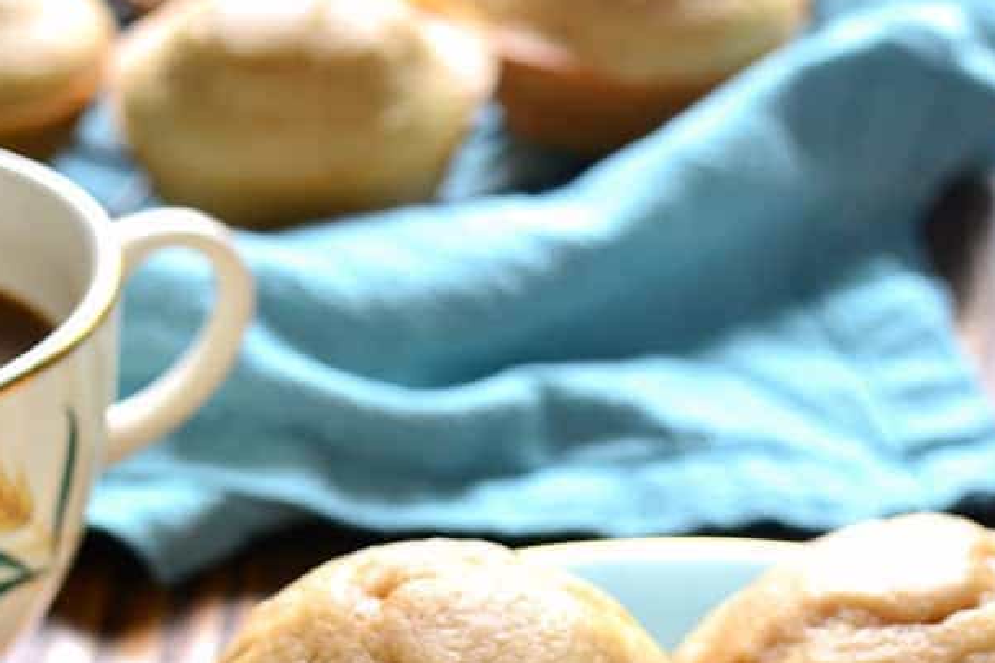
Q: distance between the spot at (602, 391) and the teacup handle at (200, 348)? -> roughly 9.0 centimeters
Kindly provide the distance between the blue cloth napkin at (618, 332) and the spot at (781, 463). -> roughly 5.9 centimeters
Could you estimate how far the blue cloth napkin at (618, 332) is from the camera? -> roughly 63.0 centimeters
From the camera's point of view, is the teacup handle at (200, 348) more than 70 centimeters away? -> no
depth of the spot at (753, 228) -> roughly 63.5 centimeters
